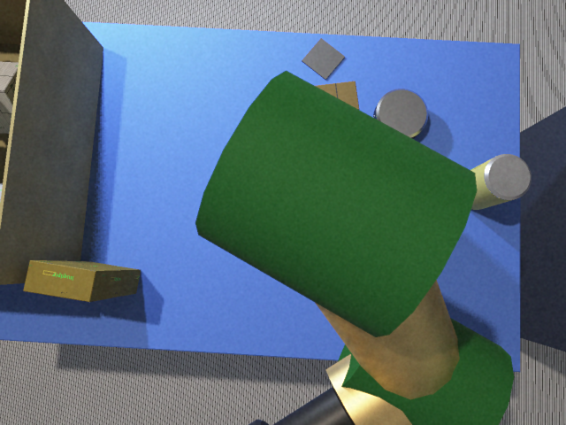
[request] Report the depth value at pixel (31, 106).
[reply] ~58.9 cm
[request] Report the depth value at the can at (500, 181).
[reply] ~64.0 cm
[request] Report the depth value at the tile at (323, 58).
[reply] ~78.7 cm
[request] Report the depth value at pixel (399, 121).
[reply] ~74.1 cm
[request] Report the depth value at pixel (346, 324).
[reply] ~28.3 cm
[request] Report the depth value at the box at (80, 280).
[reply] ~57.4 cm
[request] Is the distance from the camera to pixel (539, 392) greater than the distance to pixel (510, 364)? Answer yes or no.
[reply] yes
